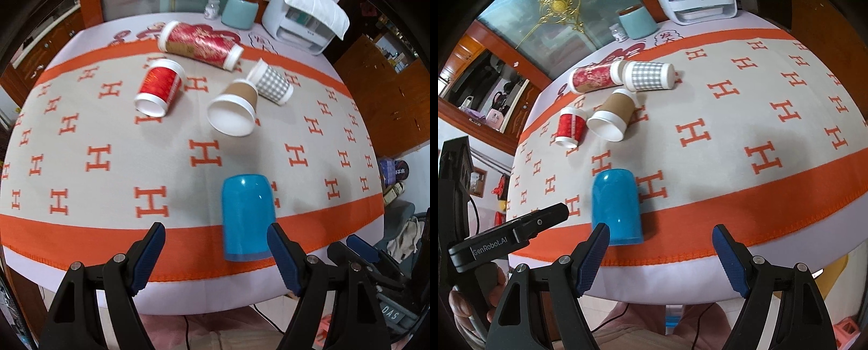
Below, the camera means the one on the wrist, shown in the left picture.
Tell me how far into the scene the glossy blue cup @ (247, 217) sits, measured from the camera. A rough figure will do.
188 millimeters
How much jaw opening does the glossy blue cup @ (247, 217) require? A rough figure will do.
68 millimeters
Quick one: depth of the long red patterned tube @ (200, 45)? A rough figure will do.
248 millimeters
